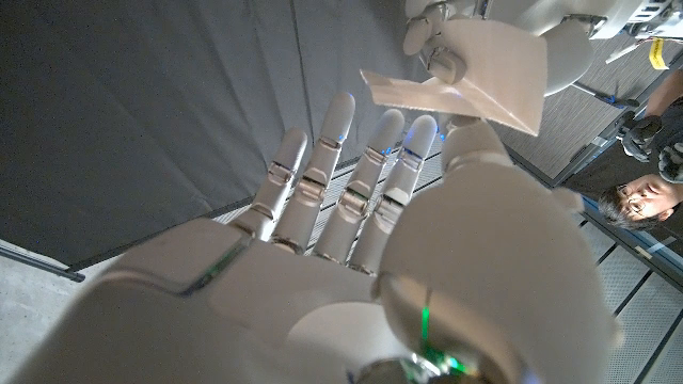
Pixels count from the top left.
### the depth at the point at (599, 94)? No need to be exact.
142 cm

### the depth at the point at (626, 191)? No need to be exact.
143 cm

### the depth at the point at (170, 73)? No need to be exact.
46 cm

